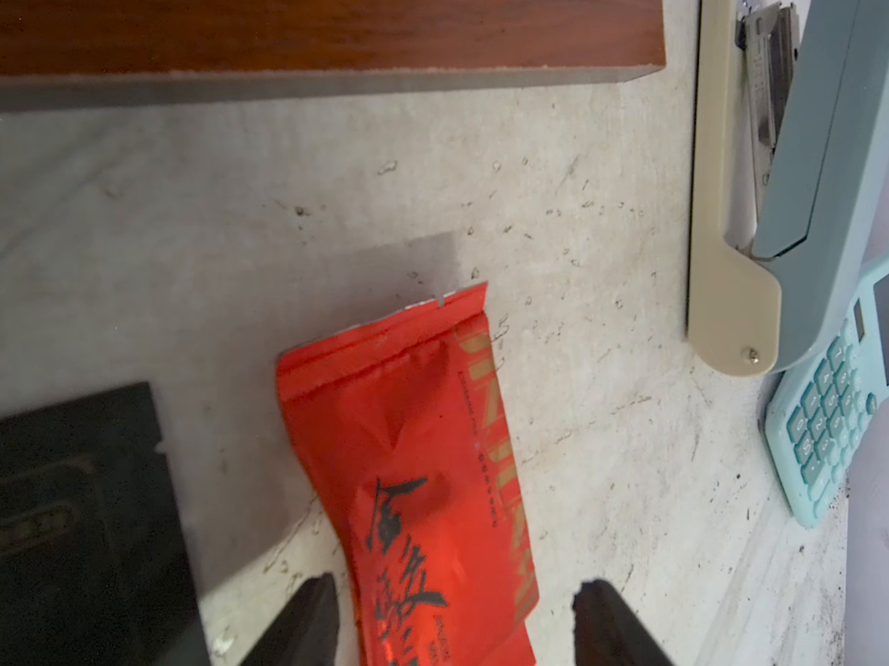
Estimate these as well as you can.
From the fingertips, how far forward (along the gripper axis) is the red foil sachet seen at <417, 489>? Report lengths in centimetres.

1.8 centimetres.

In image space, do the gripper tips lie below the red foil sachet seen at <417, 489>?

Yes.

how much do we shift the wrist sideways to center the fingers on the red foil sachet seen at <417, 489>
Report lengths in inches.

0.4 inches left.

